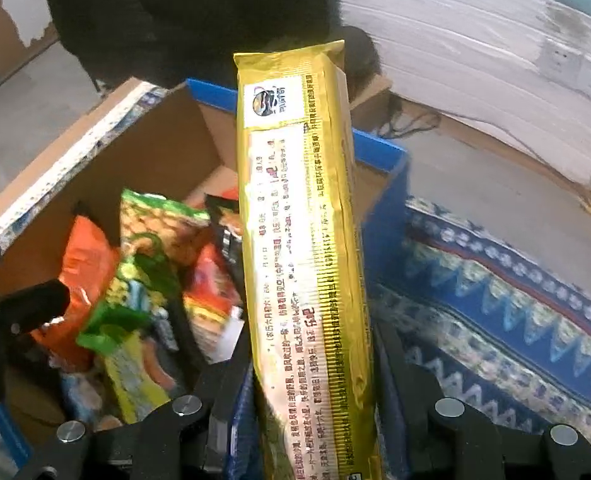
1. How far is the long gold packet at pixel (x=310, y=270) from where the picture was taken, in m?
Seen from the camera, the long gold packet at pixel (x=310, y=270) lies at a depth of 0.099 m.
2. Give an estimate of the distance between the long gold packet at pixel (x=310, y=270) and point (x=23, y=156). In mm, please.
distance from the long gold packet at pixel (x=310, y=270) to point (x=23, y=156) is roughly 1543 mm
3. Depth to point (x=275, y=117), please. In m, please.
Point (x=275, y=117) has a depth from the camera of 0.111 m.
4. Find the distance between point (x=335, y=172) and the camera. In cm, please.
The estimated depth of point (x=335, y=172) from the camera is 10.4 cm.
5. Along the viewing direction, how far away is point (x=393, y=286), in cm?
Point (x=393, y=286) has a depth from the camera of 29.7 cm.
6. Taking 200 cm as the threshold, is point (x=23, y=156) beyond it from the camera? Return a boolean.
false
